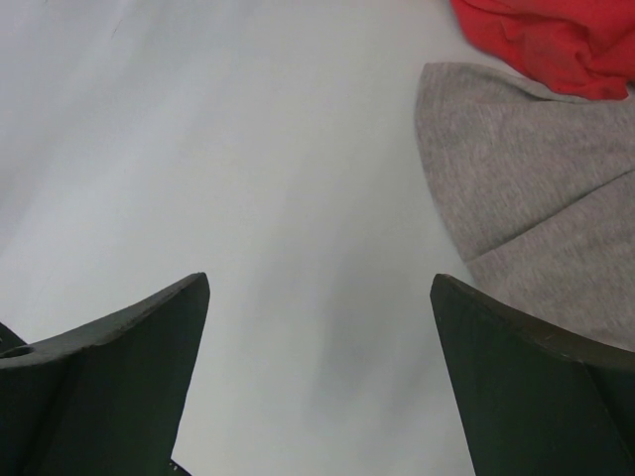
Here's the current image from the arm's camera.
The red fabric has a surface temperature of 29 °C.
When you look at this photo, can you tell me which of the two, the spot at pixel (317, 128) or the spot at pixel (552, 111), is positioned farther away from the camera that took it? spot at pixel (317, 128)
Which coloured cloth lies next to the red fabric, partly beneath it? The grey cloth
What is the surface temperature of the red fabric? The surface temperature of the red fabric is 29 °C.
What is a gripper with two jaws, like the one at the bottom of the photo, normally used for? It is normally used for grasping and moving objects.
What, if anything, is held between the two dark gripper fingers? Nothing is held between the gripper fingers.
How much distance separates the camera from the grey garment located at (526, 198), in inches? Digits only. 9.3
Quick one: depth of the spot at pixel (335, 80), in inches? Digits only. 12.5
